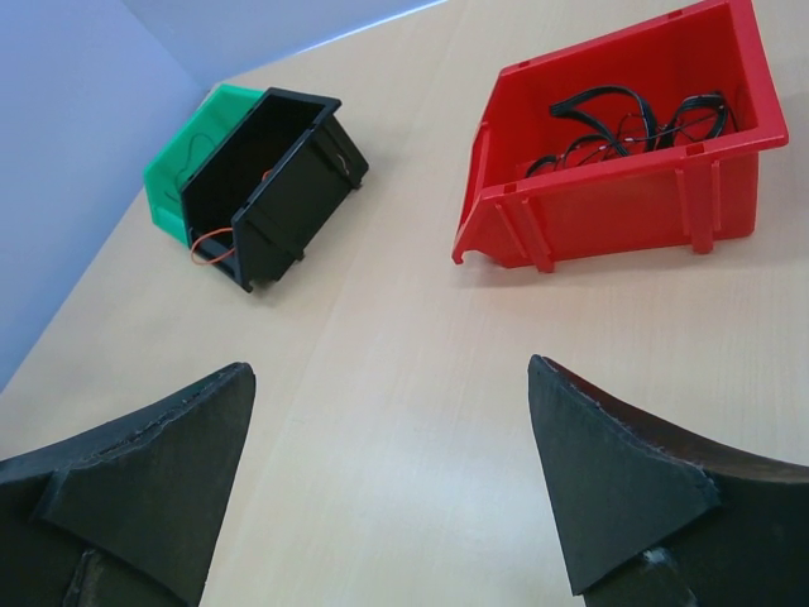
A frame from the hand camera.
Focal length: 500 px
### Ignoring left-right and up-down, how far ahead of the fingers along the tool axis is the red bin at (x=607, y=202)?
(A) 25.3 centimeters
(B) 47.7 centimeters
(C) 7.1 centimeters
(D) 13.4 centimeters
D

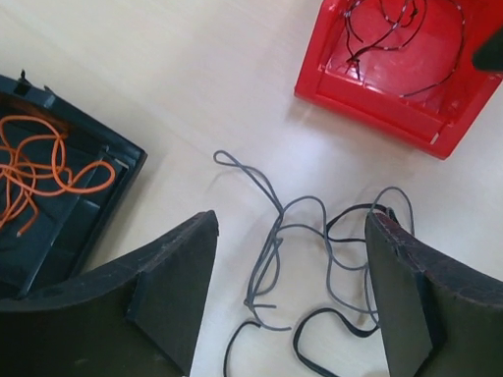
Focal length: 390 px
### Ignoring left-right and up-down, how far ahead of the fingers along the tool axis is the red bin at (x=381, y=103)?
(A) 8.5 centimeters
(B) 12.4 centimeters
B

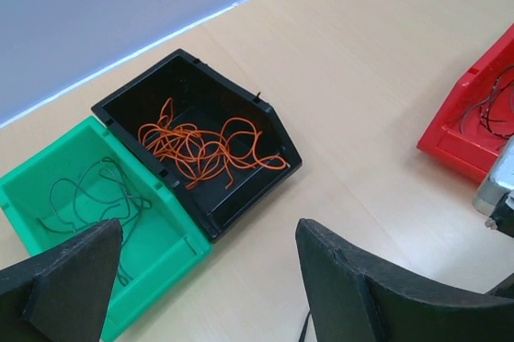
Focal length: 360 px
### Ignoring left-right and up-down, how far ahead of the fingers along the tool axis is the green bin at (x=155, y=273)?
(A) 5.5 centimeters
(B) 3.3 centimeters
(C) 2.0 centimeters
A

